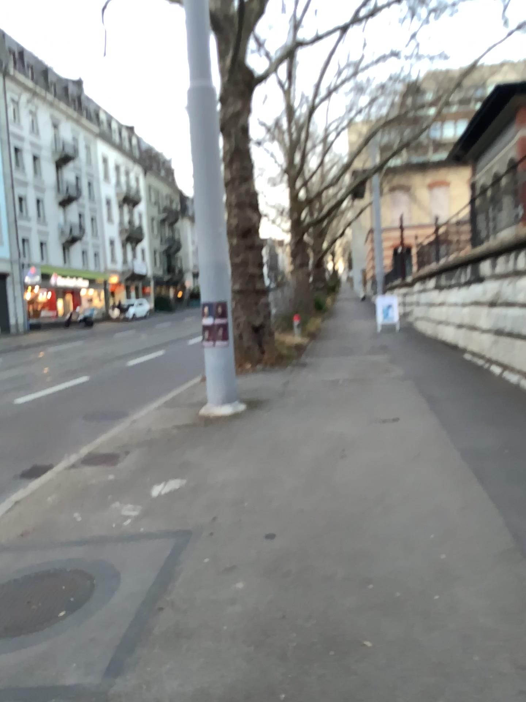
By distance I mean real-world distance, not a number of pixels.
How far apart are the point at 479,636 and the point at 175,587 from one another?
1584 mm

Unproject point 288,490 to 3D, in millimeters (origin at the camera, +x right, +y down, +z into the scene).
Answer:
(202, 1153, 4512)

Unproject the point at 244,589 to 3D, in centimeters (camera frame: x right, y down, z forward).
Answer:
(-10, 132, 309)

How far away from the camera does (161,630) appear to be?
278cm

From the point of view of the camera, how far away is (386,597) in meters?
2.88

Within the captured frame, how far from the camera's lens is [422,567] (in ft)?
10.3

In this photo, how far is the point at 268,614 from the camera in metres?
2.83

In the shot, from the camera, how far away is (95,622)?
2928 mm

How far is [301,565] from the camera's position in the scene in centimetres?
330

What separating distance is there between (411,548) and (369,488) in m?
1.02

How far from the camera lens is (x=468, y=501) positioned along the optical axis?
396cm

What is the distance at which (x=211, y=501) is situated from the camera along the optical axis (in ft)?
14.5

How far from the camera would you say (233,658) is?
2.51 metres

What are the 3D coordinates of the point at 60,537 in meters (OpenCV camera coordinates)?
(-1.41, 1.35, 4.02)
